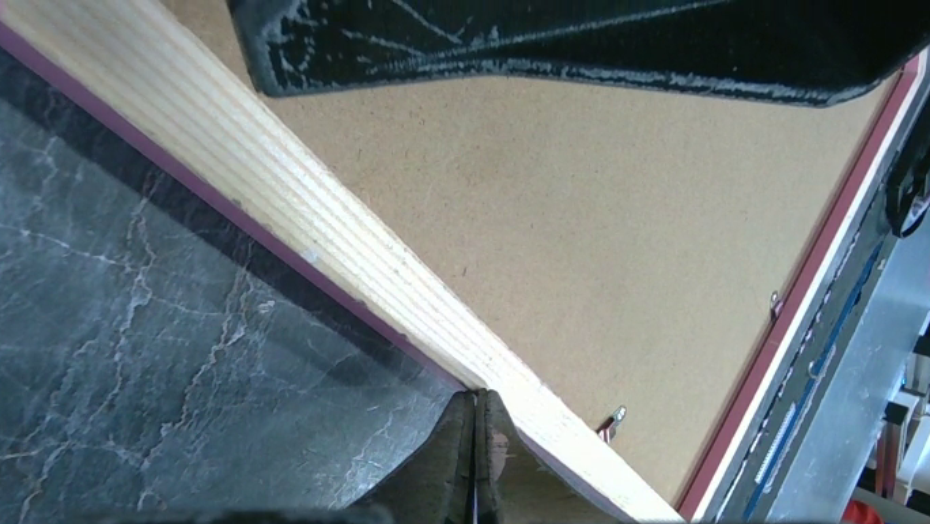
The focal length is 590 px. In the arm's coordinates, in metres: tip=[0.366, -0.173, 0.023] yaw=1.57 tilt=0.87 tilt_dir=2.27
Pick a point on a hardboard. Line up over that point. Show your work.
Hardboard: at (609, 210)
Spot straight below the gripper: (431, 380)
Error right in the image ≈ 0.067 m
Error up in the image ≈ 0.039 m
Image right, in the arm's axes = (cos(yaw), sin(yaw)) = (cos(1.57), sin(1.57)) = (0.001, 1.000)
Image up, in the arm's axes = (-sin(yaw), cos(yaw)) = (-1.000, 0.001)
Move = error right · image right + error up · image up = 0.067 · (0.001, 1.000) + 0.039 · (-1.000, 0.001) = (-0.039, 0.067) m
New position = tip + move = (0.366, -0.173) + (-0.039, 0.067) = (0.327, -0.106) m
Length of the move = √((-0.039)² + 0.067²) = 0.078 m
Already lined up (within 0.02 m)? 0.078 ≥ 0.02, so no
